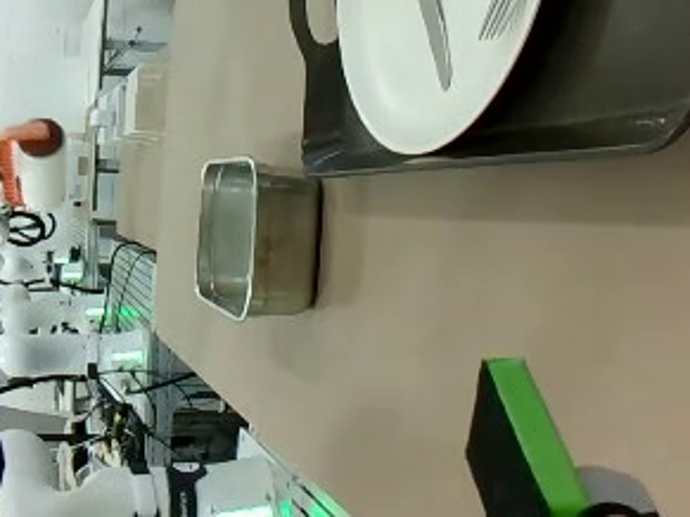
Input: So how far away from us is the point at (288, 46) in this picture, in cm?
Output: 74.0 centimeters
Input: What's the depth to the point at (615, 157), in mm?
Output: 351 millimeters
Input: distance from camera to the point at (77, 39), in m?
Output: 4.366 meters
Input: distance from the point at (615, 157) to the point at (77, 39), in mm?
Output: 4448 millimeters
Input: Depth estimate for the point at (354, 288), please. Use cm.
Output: 59.6 centimeters
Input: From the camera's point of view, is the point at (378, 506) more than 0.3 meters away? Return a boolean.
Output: True
